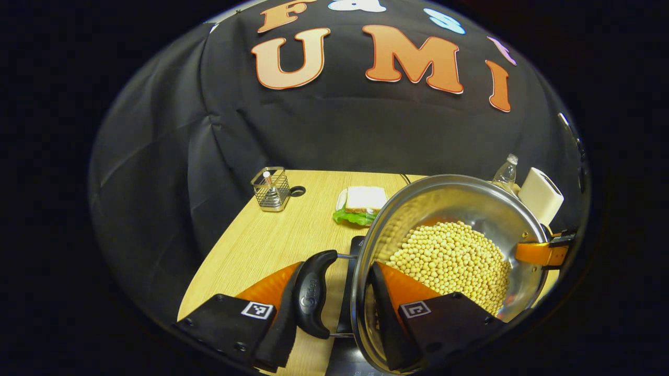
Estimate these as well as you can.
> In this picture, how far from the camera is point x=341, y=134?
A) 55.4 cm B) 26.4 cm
A) 55.4 cm
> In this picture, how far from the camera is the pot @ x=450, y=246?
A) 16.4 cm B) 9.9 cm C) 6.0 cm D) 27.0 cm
A) 16.4 cm
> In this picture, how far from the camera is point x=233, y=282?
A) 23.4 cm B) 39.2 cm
A) 23.4 cm
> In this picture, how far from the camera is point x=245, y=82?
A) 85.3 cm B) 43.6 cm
B) 43.6 cm
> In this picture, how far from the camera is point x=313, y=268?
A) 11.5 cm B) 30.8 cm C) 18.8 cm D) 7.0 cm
A) 11.5 cm
